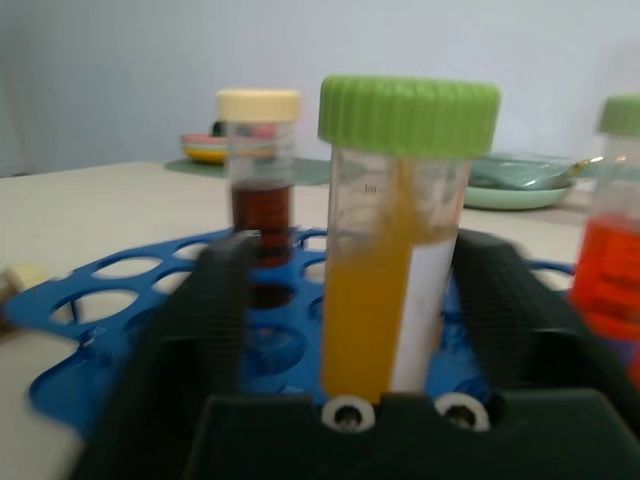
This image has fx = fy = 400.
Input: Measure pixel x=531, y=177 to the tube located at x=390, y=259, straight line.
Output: 0.429 m
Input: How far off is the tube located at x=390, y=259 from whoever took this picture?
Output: 0.086 m
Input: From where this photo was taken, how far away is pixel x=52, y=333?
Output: 0.128 m
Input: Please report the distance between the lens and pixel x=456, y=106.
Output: 0.071 m
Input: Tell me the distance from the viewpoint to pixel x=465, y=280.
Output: 0.089 m
